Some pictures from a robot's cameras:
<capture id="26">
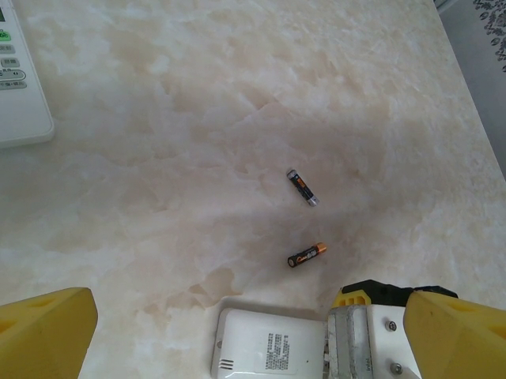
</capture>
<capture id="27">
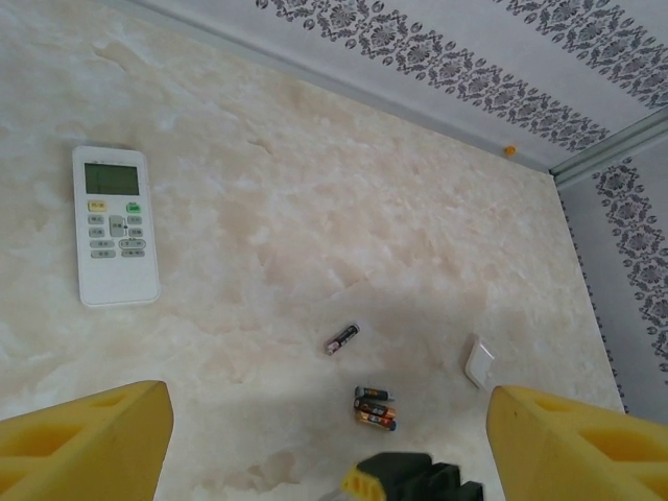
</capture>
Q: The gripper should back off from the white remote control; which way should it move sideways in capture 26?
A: right
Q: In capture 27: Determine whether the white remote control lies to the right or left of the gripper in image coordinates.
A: left
